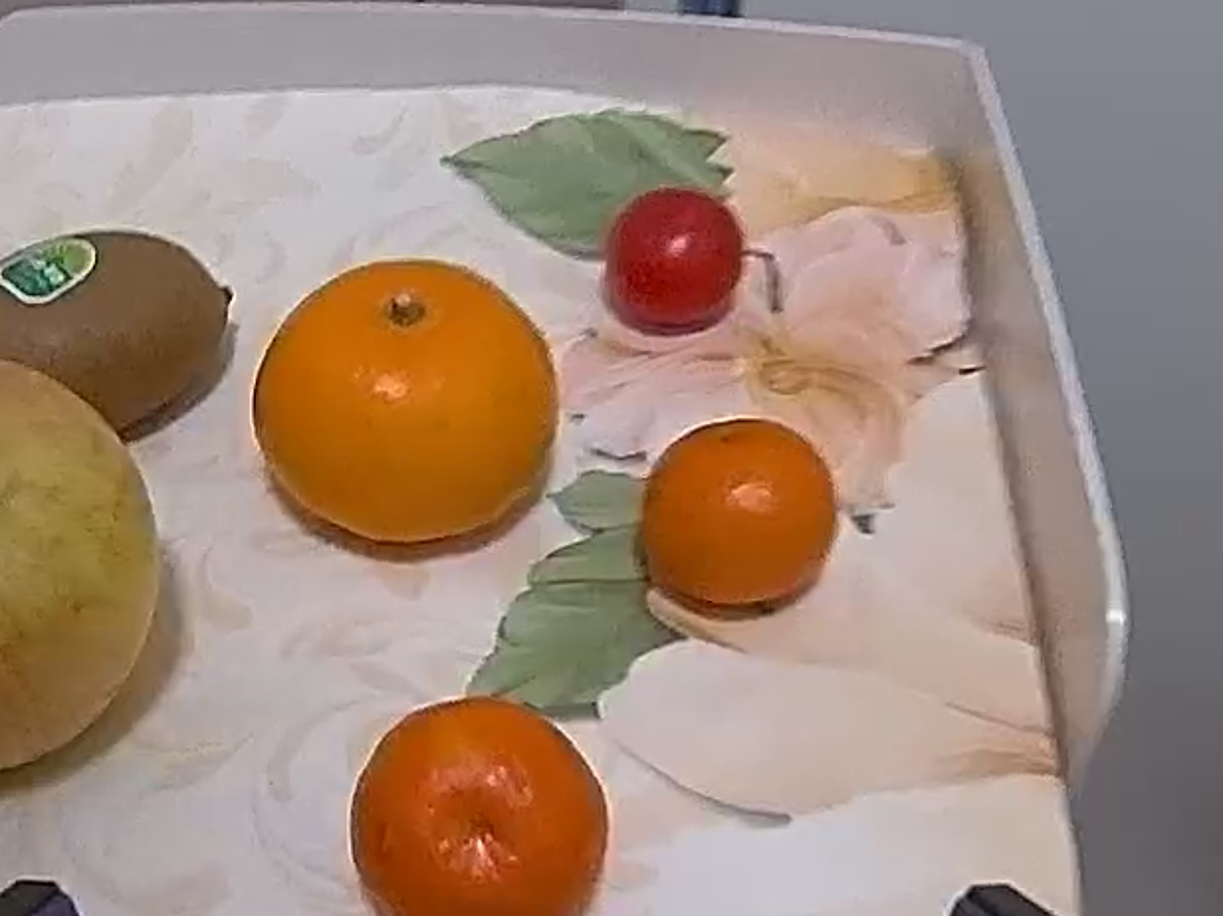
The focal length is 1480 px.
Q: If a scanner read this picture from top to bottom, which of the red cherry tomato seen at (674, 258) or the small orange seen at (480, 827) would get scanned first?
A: The red cherry tomato
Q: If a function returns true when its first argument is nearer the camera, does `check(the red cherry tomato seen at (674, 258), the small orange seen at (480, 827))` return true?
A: No
